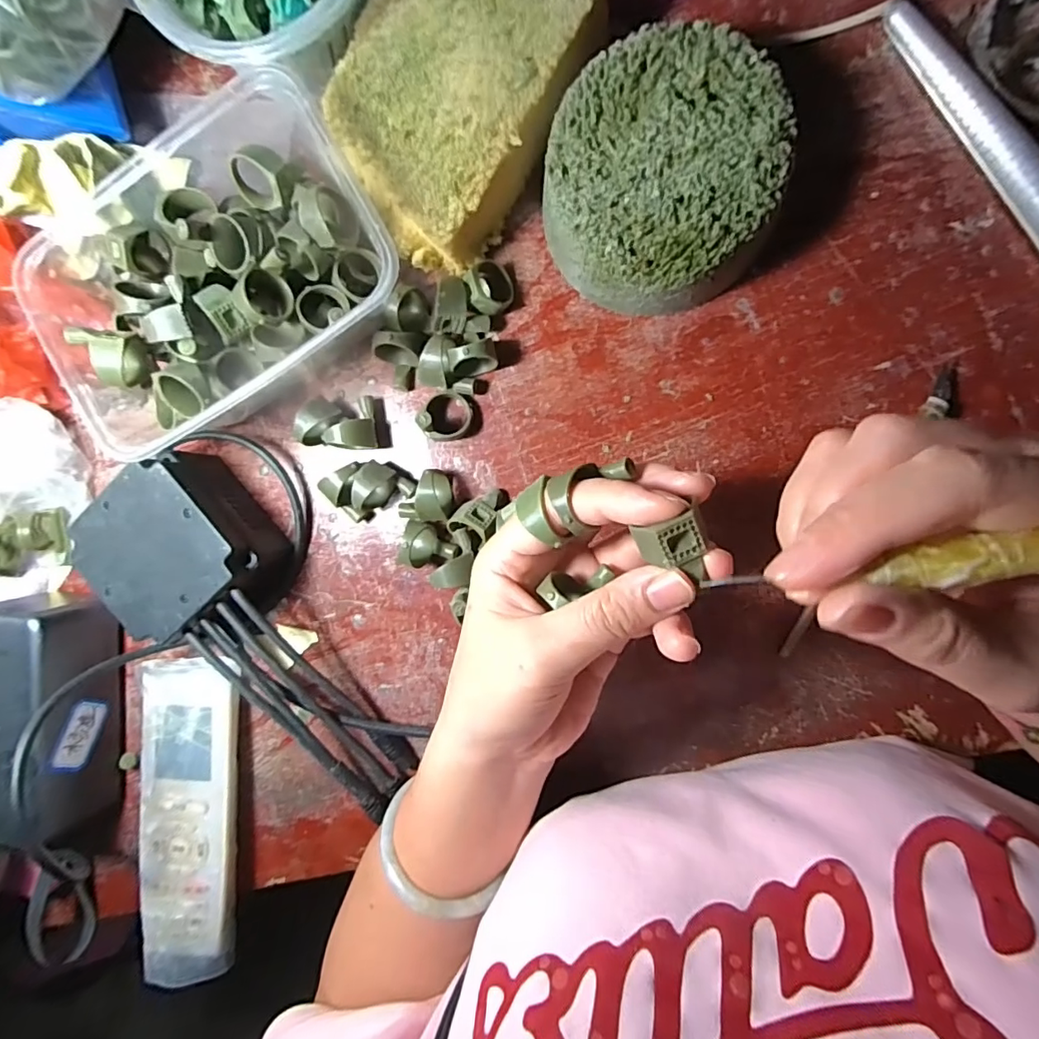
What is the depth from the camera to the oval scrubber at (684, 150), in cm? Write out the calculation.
Opposite edges: (670, 22), (670, 314)
Actual size across the view ≈ 13.4 cm
Apparent size = 314 − 22 = 292 px
Focal length ≈ 530 px
Distance from the camera = focal length × actual size / apparent size = 530 × 13.4 / 292 = 24.3 cm
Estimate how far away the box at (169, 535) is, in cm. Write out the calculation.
Opposite edges: (137, 464), (256, 606)
Actual size across the view ≈ 10.1 cm
Apparent size = √((256 − 137)² + (606 − 464)²) = 185 px
Distance from the camera = focal length × actual size / apparent size = 530 × 10.1 / 185 = 28.9 cm
